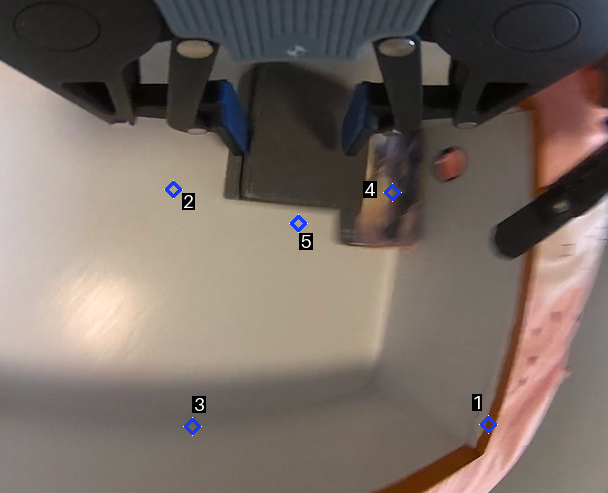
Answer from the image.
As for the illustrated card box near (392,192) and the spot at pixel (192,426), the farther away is the illustrated card box near (392,192).
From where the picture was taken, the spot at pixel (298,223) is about 8.2 inches away.
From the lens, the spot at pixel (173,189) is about 6.7 inches away.
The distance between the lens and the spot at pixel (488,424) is 6.6 inches.
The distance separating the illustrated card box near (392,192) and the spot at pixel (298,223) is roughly 2.5 inches.
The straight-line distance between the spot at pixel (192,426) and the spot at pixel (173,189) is 5.3 inches.
